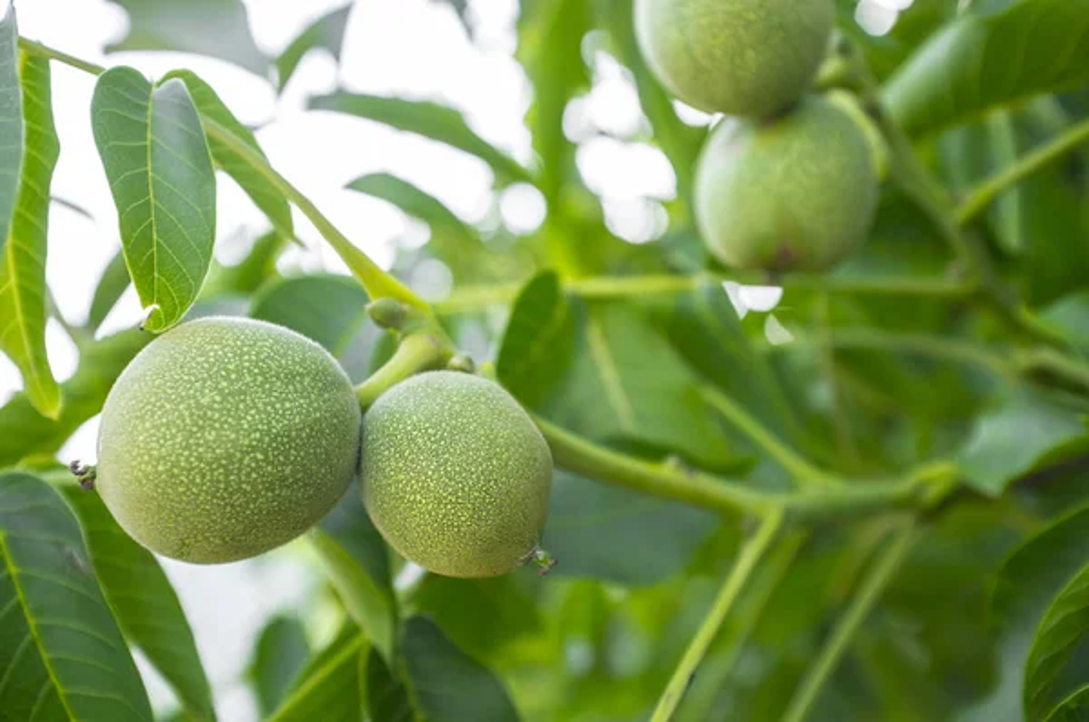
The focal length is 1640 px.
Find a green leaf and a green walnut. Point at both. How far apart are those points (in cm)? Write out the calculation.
Green leaf: at (156, 187), depth ≈ 28.5 cm
Green walnut: at (225, 439), depth ≈ 28.1 cm
Gap in the image plane ≈ 4.5 cm
Depth gap = 28.5 − 28.1 = 0.4 cm
Straight-line distance = √(gap in the image plane² + depth gap²) = √(4.5² + 0.4²) = 4.5 cm
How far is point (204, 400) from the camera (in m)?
0.282
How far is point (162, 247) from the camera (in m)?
0.283
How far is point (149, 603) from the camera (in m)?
0.340
